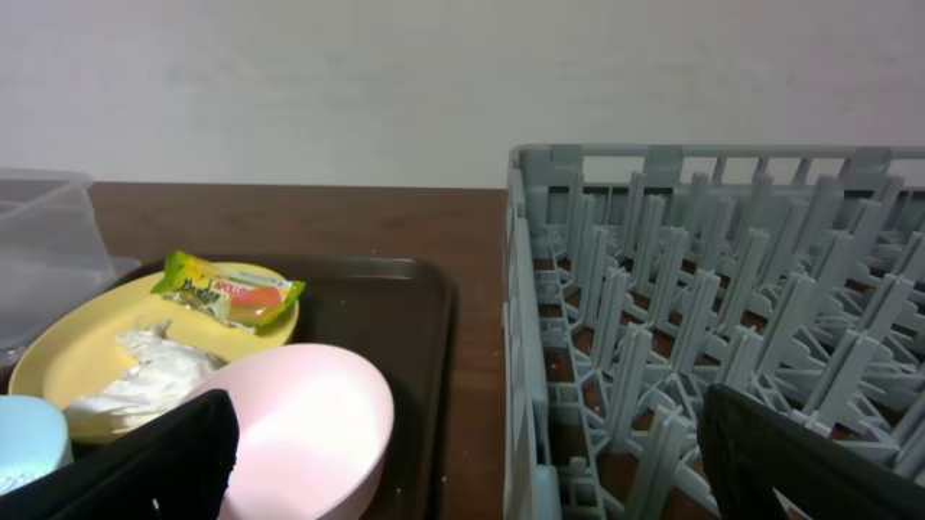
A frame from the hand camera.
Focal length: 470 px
If the camera had to face the white tissue @ (x=155, y=383) squarely, which way would it rotate, left or right? Left
To get the white tissue @ (x=155, y=383) more centred, should the arm rotate the camera a bit right? No
